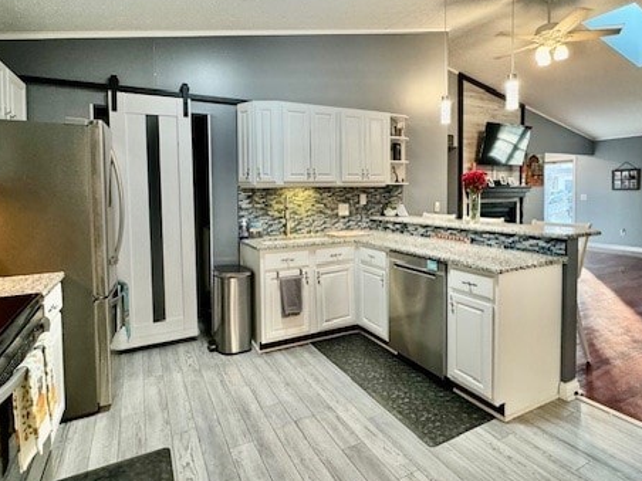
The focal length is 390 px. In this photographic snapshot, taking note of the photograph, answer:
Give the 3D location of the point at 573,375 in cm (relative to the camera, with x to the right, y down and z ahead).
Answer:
(170, 89, 264)

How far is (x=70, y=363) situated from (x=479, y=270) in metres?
2.55

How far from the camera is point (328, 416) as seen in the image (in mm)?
2519

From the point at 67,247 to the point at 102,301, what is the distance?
1.29 ft

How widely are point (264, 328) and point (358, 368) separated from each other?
2.87 feet

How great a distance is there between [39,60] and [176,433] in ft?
10.1

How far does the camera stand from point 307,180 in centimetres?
378

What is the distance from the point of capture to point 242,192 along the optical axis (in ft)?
12.7

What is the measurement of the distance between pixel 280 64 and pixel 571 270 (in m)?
3.21

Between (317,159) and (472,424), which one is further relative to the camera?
(317,159)

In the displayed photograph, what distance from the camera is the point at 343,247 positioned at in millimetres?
3680

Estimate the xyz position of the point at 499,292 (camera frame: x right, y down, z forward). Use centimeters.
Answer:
(105, 30, 228)

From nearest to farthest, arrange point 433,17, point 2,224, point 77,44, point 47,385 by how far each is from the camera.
point 47,385 < point 2,224 < point 77,44 < point 433,17

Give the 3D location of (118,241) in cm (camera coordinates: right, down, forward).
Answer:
(-134, -1, 262)

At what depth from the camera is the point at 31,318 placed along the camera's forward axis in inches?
64.8

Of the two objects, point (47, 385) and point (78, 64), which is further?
point (78, 64)

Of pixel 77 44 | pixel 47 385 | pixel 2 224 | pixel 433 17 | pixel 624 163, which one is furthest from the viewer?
pixel 624 163

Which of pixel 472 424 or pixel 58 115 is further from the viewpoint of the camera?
pixel 58 115

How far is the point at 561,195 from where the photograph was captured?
9.55 meters

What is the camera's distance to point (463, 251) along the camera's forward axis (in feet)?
9.32

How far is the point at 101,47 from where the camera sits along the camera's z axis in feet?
10.8

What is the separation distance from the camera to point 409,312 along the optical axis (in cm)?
305

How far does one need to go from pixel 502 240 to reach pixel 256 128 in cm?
234
